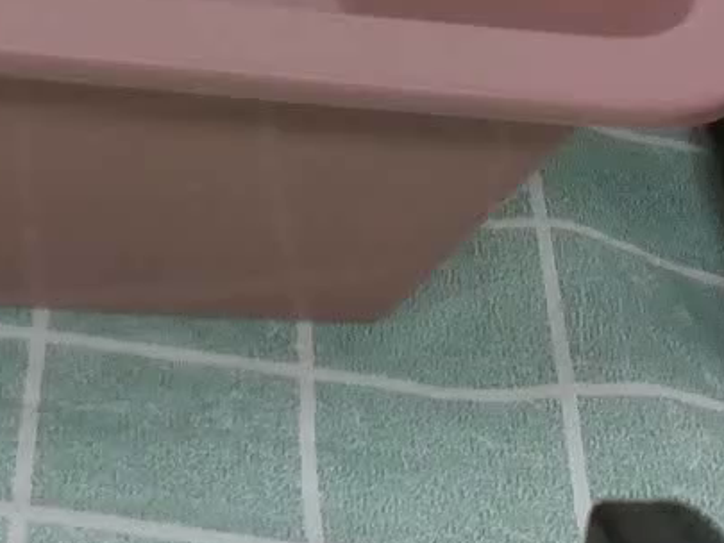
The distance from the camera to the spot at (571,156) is 34.8 centimetres.
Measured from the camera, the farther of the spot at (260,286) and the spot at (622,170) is the spot at (622,170).
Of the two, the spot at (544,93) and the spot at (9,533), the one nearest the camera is the spot at (544,93).
